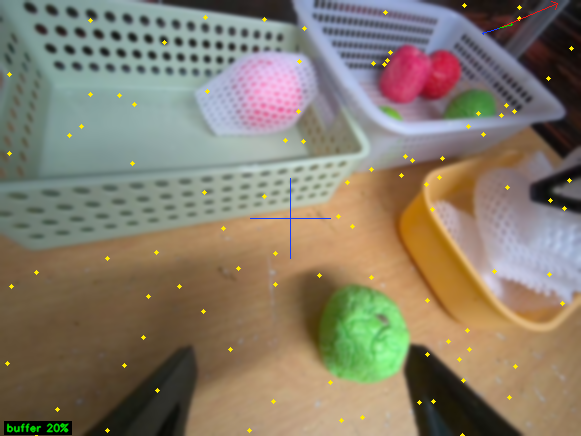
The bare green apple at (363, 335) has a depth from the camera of 16.4 centimeters.
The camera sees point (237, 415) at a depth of 17.6 centimeters.
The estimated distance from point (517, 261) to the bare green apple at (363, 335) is 17.7 centimeters.
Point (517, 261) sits 22.3 centimeters from the camera.
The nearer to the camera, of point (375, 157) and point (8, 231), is point (8, 231).
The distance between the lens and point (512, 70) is 37.1 centimeters.
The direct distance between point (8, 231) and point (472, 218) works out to 40.4 centimeters.
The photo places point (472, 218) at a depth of 26.9 centimeters.
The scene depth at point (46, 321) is 17.7 centimeters.
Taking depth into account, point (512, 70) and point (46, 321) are 61.9 centimeters apart.
